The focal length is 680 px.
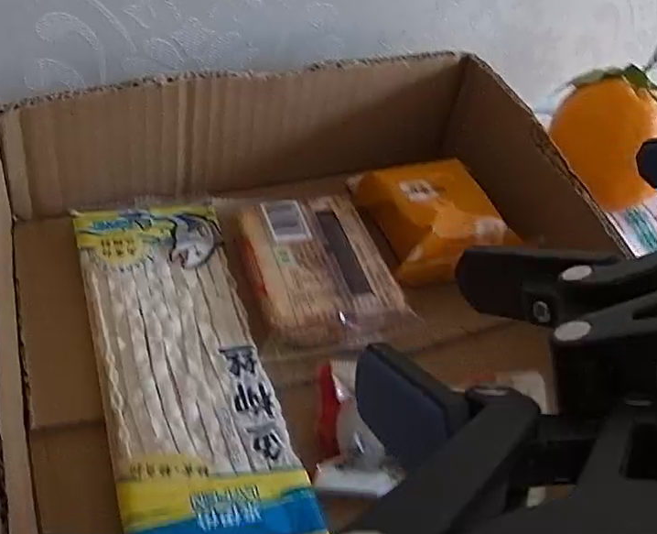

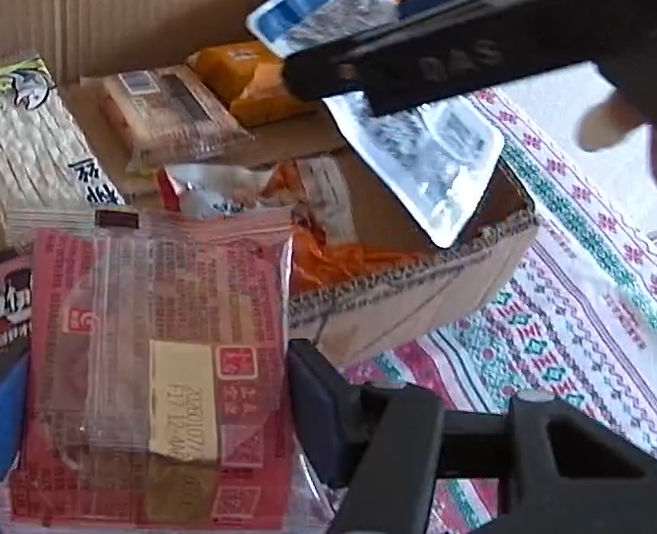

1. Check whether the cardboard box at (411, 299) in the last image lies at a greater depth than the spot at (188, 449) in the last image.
Yes
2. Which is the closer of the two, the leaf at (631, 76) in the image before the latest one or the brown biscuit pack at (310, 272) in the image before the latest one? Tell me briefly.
The brown biscuit pack, by the look of it.
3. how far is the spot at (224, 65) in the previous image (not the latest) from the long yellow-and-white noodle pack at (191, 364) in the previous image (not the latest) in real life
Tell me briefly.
Estimated: 6.7 in.
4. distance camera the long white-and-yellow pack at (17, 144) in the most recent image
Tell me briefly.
Maybe 12.1 in.
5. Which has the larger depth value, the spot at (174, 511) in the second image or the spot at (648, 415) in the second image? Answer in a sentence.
I'd go with the spot at (648, 415) in the second image.
